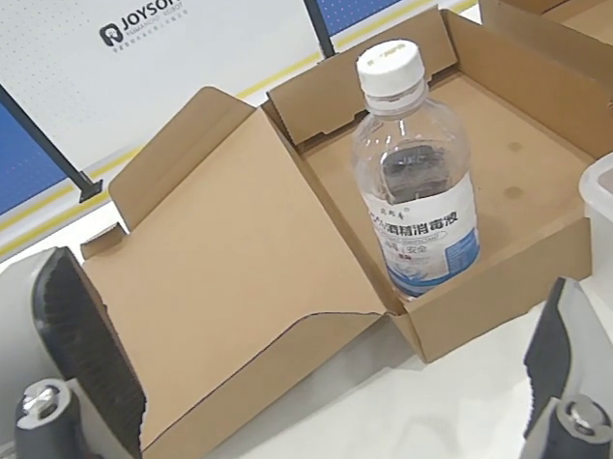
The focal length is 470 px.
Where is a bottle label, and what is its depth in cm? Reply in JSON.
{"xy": [429, 240], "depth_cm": 26.8}
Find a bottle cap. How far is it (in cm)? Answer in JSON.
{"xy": [391, 70], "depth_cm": 21.0}
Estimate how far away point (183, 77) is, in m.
2.343
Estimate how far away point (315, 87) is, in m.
0.487
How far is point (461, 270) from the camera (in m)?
0.288
